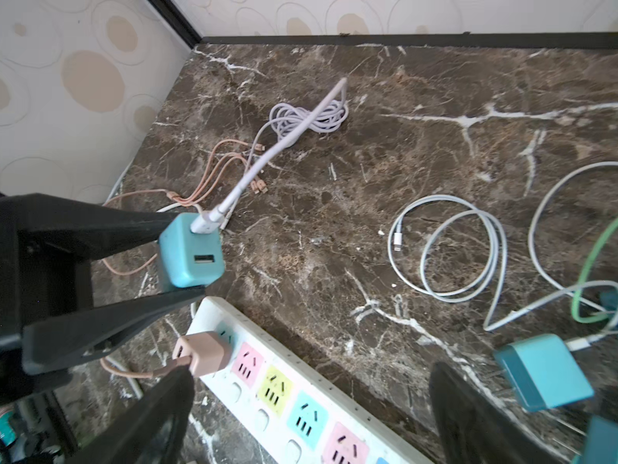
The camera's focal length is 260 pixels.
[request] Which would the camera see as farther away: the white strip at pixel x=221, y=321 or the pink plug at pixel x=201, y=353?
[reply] The white strip
